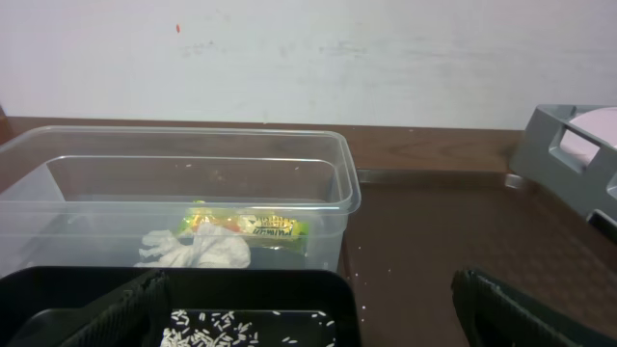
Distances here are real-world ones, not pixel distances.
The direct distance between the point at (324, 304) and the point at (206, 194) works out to 202mm.
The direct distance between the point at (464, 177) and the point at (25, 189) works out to 523mm.
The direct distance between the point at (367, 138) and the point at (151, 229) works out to 416mm.
